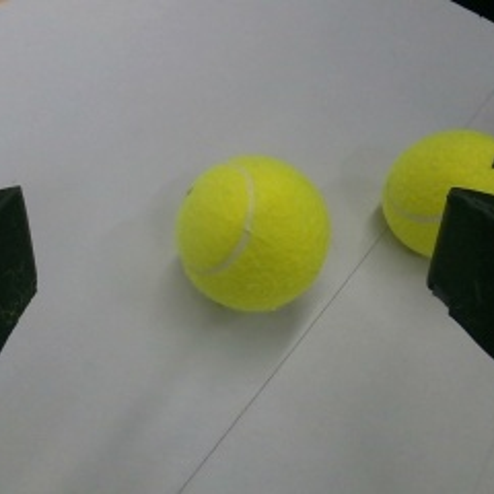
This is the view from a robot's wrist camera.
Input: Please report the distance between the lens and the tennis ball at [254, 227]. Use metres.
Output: Approx. 0.165 m.
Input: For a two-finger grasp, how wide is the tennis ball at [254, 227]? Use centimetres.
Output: Approx. 6.1 cm.
